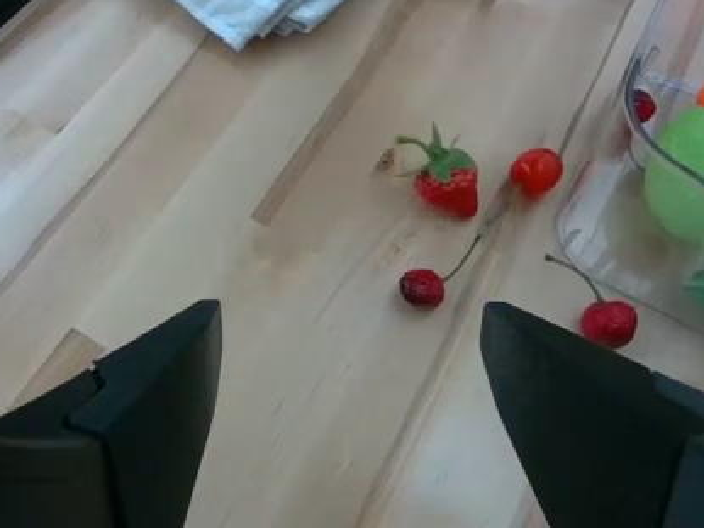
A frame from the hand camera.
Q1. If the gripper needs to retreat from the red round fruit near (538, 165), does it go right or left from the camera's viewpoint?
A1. left

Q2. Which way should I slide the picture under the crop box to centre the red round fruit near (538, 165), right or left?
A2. left

